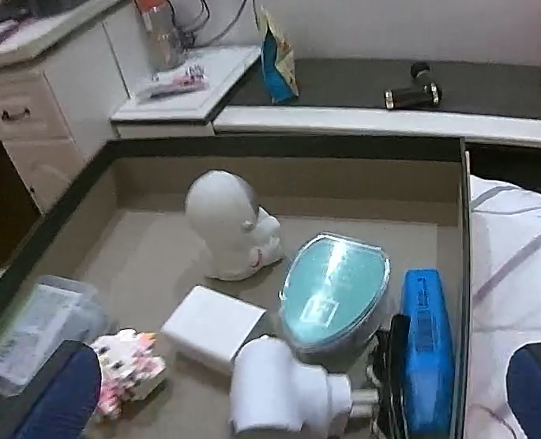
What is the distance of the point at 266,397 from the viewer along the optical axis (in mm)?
191

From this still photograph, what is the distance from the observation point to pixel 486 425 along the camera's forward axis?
8.21 inches

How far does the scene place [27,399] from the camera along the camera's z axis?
8.3 centimetres

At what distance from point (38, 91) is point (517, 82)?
1145 millimetres

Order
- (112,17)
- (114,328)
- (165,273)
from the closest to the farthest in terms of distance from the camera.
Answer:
(114,328)
(165,273)
(112,17)

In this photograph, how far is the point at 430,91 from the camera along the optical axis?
99.1 cm

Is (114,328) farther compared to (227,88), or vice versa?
(227,88)

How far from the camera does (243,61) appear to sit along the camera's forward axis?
128.8 centimetres

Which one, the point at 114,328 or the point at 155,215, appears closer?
the point at 114,328

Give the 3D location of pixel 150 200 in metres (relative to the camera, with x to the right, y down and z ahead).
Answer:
(-0.100, -0.015, 0.396)

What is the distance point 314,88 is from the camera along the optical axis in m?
1.164

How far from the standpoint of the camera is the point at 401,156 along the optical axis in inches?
12.46

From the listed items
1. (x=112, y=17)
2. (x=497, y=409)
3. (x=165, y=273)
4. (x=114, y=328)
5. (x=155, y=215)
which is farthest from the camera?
(x=112, y=17)

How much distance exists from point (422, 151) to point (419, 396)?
0.538 ft

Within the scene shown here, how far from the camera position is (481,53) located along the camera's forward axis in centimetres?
113.8

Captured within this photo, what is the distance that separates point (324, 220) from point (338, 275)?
0.091 m

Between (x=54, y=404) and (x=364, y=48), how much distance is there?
1.302 meters

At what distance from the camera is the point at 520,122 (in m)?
0.910

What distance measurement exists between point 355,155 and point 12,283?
0.248 meters

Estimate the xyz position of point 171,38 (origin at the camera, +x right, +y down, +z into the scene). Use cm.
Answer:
(-28.9, -51.8, 131.7)

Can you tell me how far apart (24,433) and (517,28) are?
1.294m

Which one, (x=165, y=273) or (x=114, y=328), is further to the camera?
(x=165, y=273)

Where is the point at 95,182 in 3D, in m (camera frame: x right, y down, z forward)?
(-0.140, -0.029, 0.371)
